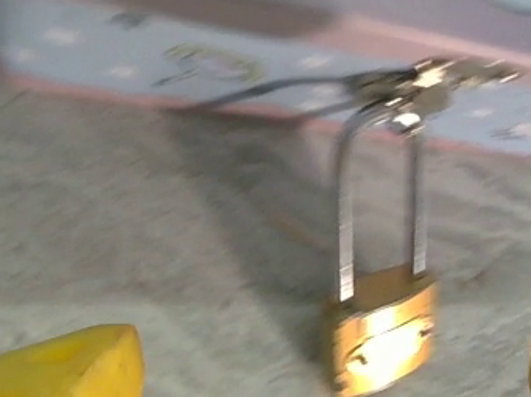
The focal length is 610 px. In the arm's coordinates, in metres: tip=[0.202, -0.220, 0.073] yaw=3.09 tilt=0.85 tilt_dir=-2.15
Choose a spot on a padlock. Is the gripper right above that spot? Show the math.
Padlock: at (380, 332)
Going straight down, the gripper lands at: (208, 334)
Gap right in the picture ≈ 0.034 m
Gap up in the picture ≈ 0.001 m
Picture right, in the arm's axes = (cos(yaw), sin(yaw)) = (cos(3.09), sin(3.09)) = (-0.999, 0.052)
Picture up, in the arm's axes = (-sin(yaw), cos(yaw)) = (-0.052, -0.999)
Move = gap right × picture right + gap up × picture up = 0.034 × (-0.999, 0.052) + 0.001 × (-0.052, -0.999) = (-0.034, 0.001) m
New position = tip + move = (0.202, -0.220) + (-0.034, 0.001) = (0.168, -0.219) m
Length of the move = √((-0.034)² + 0.001²) = 0.034 m
Lined up (within 0.02 m)? 0.034 ≥ 0.02, so no
